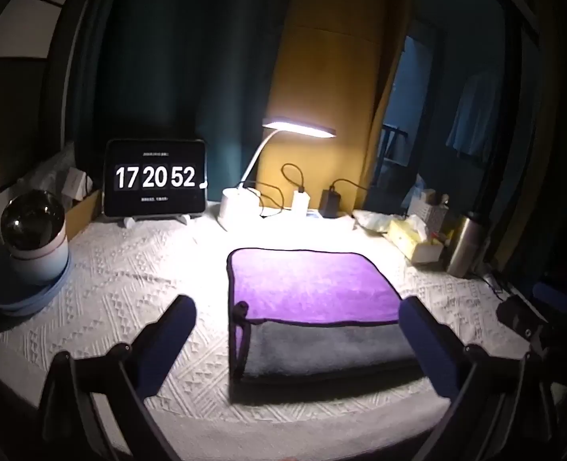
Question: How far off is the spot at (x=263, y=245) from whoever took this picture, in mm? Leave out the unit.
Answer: 510

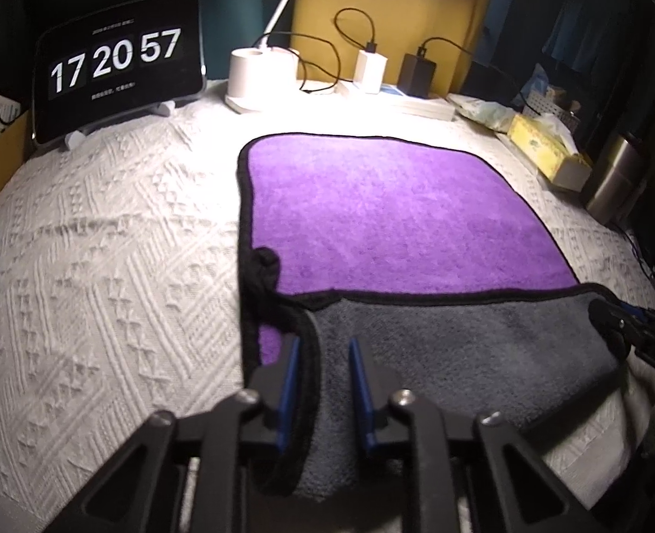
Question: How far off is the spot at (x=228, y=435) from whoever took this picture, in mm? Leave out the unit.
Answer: 59

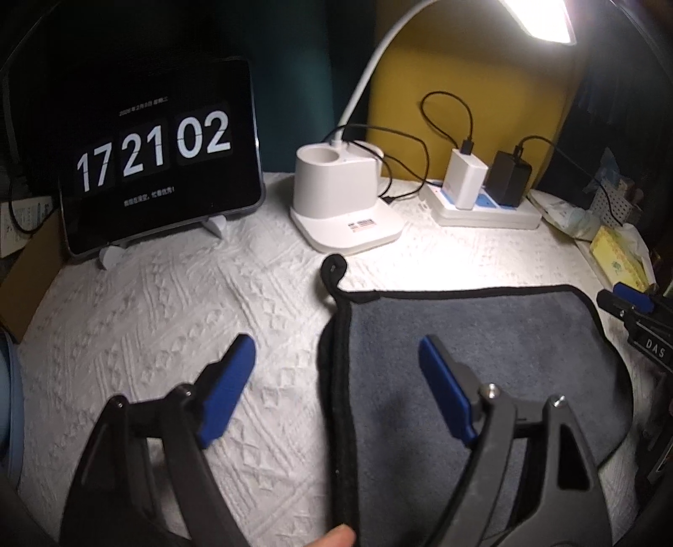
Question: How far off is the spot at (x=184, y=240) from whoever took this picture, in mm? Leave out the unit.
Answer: 234

